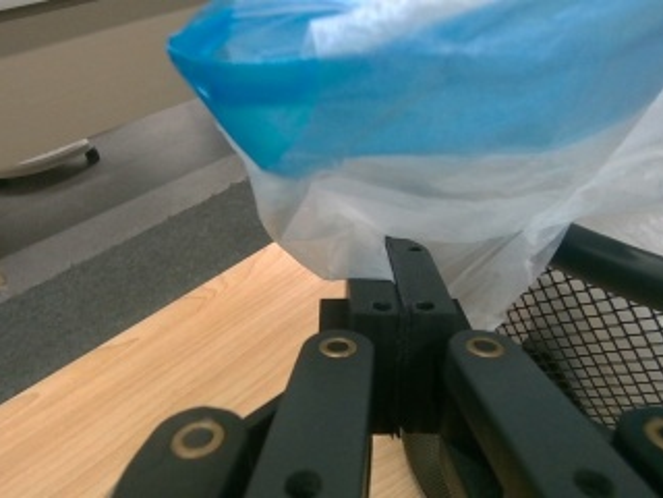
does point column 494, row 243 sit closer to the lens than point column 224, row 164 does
yes

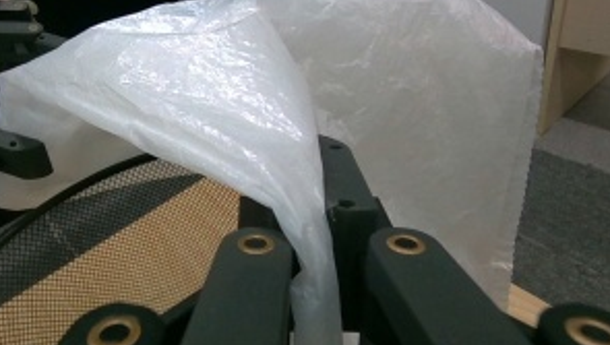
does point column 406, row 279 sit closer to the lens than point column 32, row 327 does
yes

